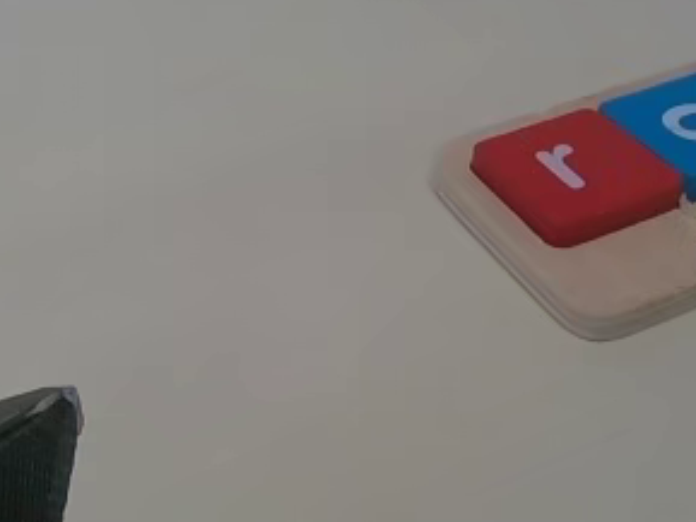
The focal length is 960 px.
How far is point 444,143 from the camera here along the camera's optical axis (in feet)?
0.823

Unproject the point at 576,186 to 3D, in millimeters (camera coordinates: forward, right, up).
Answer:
(219, 52, 17)

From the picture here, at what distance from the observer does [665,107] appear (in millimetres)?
239

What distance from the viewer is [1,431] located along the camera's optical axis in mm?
82

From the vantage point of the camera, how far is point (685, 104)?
0.239 meters

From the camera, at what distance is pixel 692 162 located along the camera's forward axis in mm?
221

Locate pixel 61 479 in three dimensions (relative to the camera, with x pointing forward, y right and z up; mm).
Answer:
(97, -29, -23)

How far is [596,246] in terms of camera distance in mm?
213

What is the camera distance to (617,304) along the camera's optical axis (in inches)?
7.83

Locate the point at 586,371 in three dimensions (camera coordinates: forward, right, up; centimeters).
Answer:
(18.6, 4.7, -2.2)

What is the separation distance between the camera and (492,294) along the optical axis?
205 millimetres

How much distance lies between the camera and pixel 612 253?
0.211m
